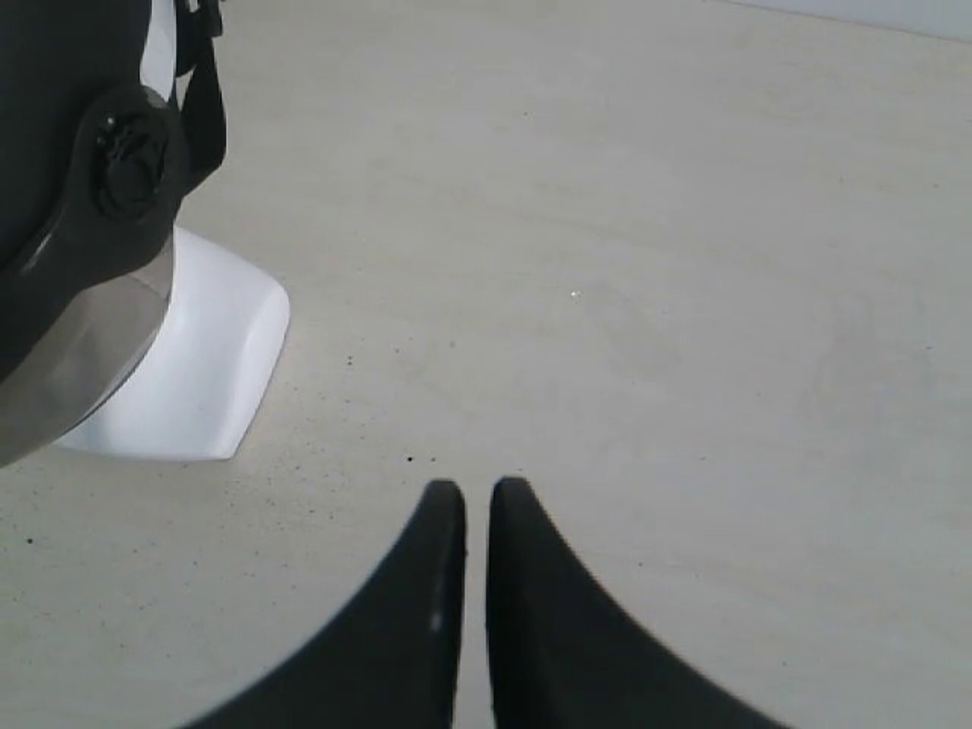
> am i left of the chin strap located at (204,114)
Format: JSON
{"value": false}
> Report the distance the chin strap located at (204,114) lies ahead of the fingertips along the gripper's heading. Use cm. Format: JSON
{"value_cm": 19.2}
